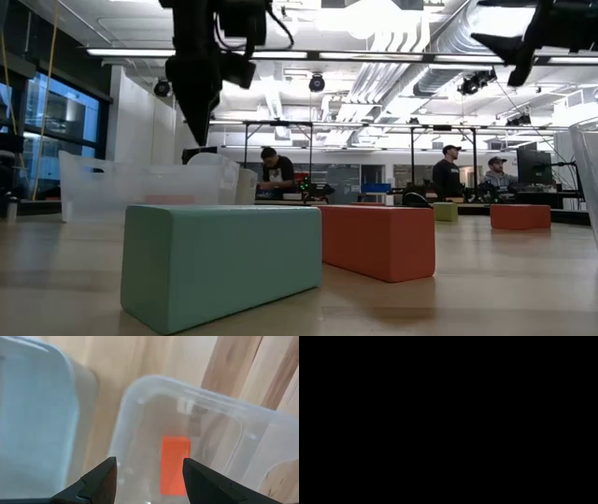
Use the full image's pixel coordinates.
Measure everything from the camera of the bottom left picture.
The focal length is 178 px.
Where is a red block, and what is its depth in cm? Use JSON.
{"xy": [175, 465], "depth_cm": 18.8}
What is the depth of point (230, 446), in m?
0.213
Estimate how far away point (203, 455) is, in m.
0.219
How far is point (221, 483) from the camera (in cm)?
7.2
